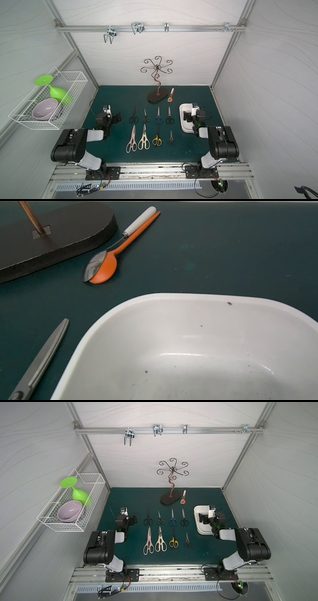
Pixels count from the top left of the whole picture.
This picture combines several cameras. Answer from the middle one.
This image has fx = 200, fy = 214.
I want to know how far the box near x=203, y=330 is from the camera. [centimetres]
I'd say 15.8 centimetres.
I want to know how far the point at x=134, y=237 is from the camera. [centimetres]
I'd say 33.1 centimetres.
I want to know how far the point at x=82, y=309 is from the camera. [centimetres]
I'd say 25.3 centimetres.
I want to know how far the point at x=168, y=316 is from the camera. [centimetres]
I'd say 15.6 centimetres.
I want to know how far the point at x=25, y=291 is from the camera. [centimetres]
I'd say 29.3 centimetres.
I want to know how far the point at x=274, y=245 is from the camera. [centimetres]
I'd say 28.9 centimetres.
